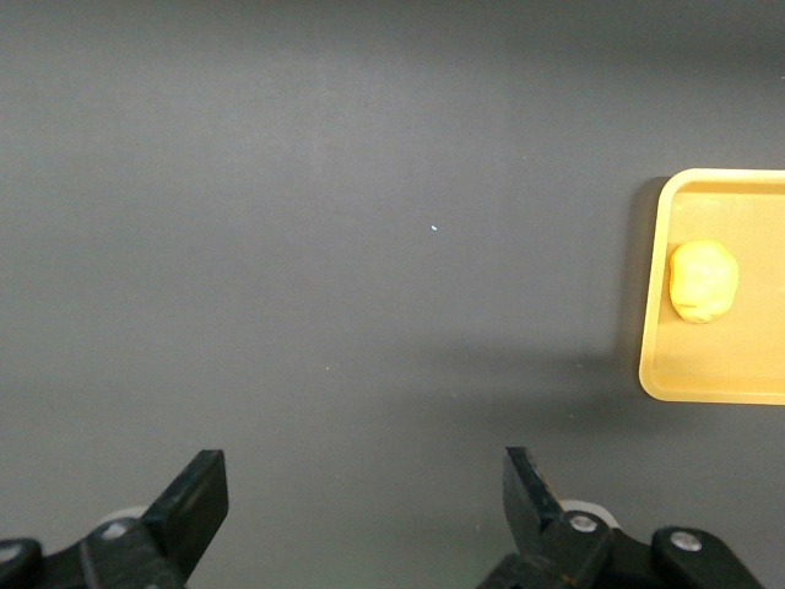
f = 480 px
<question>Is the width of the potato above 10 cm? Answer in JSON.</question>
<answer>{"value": false}</answer>
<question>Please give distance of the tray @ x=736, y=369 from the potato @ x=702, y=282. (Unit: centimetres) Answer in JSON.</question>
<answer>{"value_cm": 13.7}</answer>
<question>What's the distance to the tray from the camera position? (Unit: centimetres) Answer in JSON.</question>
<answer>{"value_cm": 55.5}</answer>
